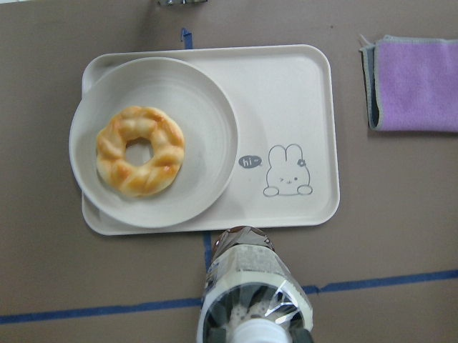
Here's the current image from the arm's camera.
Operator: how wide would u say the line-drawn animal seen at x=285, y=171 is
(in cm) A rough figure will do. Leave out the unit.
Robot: 5
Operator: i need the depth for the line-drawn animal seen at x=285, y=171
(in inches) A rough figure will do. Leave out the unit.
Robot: 16
